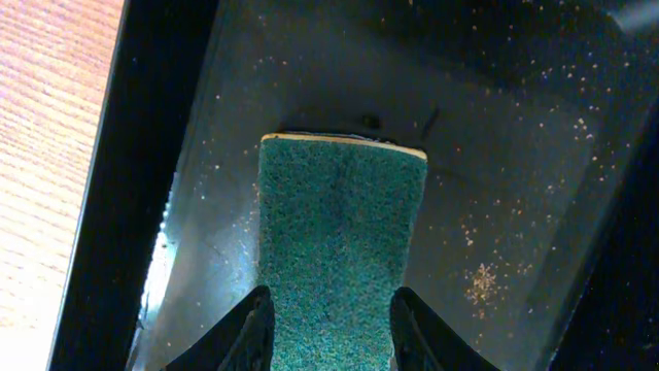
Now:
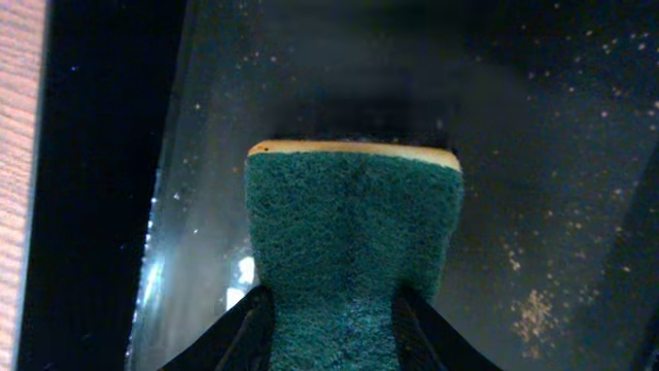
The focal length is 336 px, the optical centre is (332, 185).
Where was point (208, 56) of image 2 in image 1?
[230, 56]
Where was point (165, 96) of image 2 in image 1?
[192, 87]
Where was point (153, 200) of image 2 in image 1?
[175, 173]
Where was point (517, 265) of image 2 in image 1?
[470, 241]
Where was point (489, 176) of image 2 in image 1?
[452, 169]
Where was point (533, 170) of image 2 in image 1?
[486, 166]
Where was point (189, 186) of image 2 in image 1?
[206, 163]
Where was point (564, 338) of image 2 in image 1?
[505, 302]
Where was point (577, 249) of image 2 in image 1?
[517, 231]
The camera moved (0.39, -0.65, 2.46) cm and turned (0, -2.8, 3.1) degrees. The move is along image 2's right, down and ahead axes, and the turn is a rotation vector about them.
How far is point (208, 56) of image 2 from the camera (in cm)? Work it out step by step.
In image 1: (230, 56)
Lens distortion: small
Corrected for the turn = (230, 56) rotated by (0, 2.8, -3.1) degrees = (241, 63)
Parallax in x = 241 − 208 = 33 px
Pixels from centre = 241 − 332 = -91 px
Depth = (focal length × move right − pixels from centre × move ahead) ÷ parallax = (336 × 0.39 − (-91) × 2.46) ÷ 33 = (131.04 − (-223.86)) ÷ 33 = 354.9 ÷ 33 = 10.8 cm
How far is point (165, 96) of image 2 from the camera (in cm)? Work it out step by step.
In image 1: (192, 87)
Lens distortion: small
Corrected for the turn = (192, 87) rotated by (0, 2.8, -3.1) degrees = (206, 96)
Parallax in x = 206 − 165 = 41 px
Pixels from centre = 206 − 332 = -126 px
Depth = (focal length × move right − pixels from centre × move ahead) ÷ parallax = (336 × 0.39 − (-126) × 2.46) ÷ 41 = (131.04 − (-309.96)) ÷ 41 = 441 ÷ 41 = 10.8 cm
